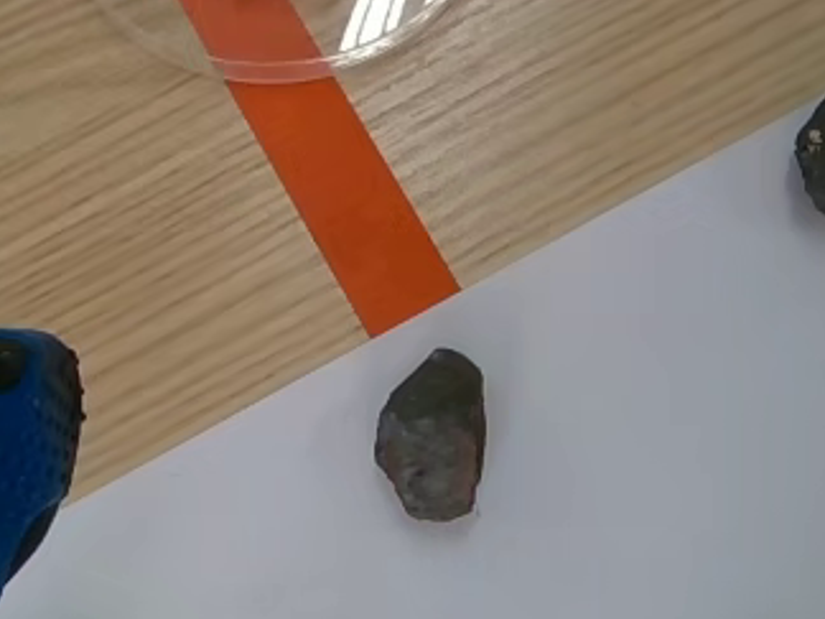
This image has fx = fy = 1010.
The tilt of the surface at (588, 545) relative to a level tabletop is 0°.
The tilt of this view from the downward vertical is 16°.
